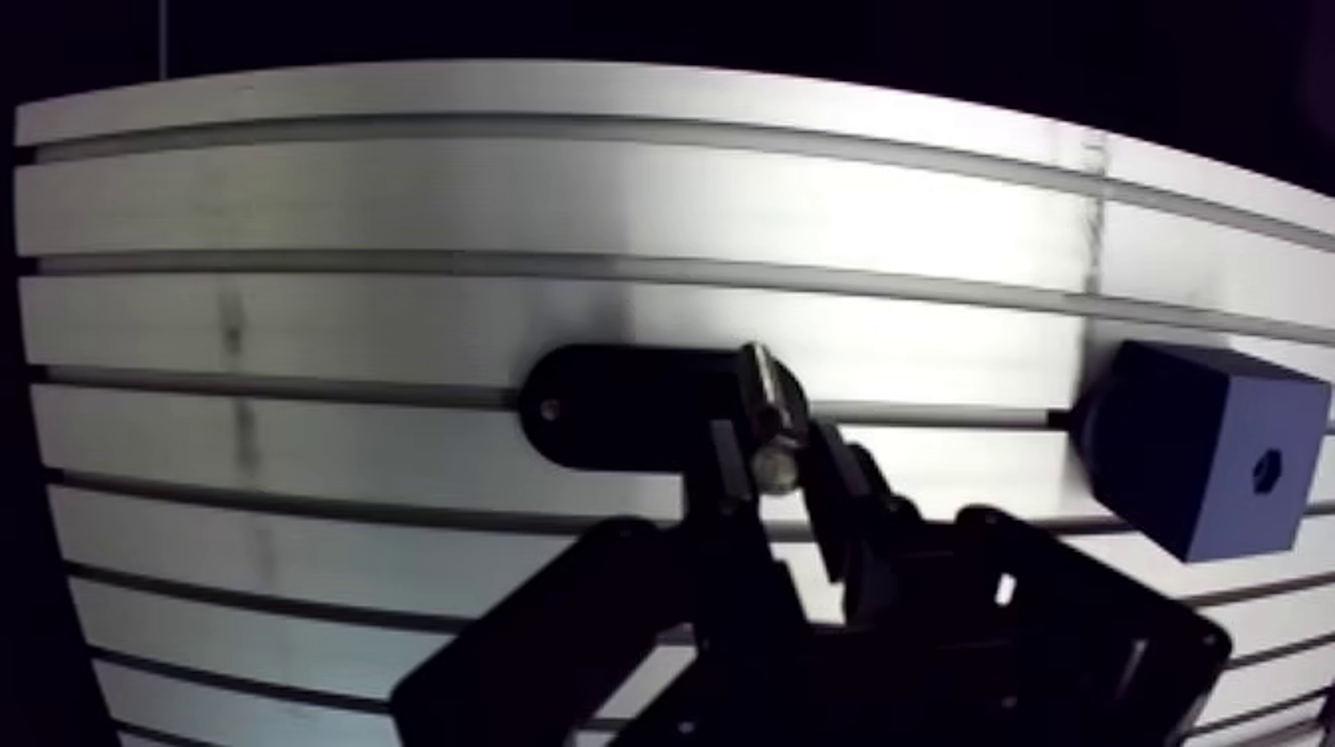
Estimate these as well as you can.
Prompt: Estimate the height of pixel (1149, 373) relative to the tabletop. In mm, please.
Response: 26

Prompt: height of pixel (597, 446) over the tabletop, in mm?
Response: 16

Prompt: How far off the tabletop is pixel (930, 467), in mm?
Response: 0

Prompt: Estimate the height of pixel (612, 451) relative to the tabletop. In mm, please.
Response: 17

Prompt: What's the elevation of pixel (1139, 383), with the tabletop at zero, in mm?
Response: 21

